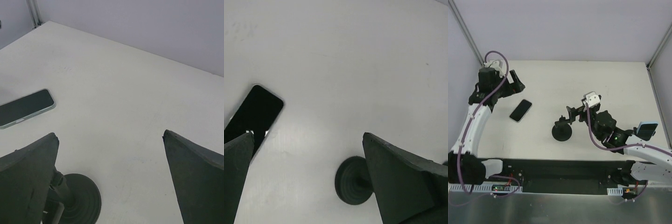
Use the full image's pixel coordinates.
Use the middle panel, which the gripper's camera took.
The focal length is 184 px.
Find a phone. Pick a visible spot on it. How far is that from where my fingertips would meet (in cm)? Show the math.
Where the fingertips would meet: pixel (307, 136), depth ≈ 14.9 cm
Phone: pixel (250, 119), depth ≈ 34.1 cm
Ahead = object depth − fingertip depth = 34.1 − 14.9 = 19.2 cm
Right of the fingertips ≈ -10.9 cm
Down from the fingertips ≈ -0.9 cm
Straight-line distance = √(ahead² + right² + down²) = √(19.2² + (-10.9)² + (-0.9)²) = 22.1 cm
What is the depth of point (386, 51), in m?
0.503
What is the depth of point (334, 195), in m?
0.413
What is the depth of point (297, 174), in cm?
38.1
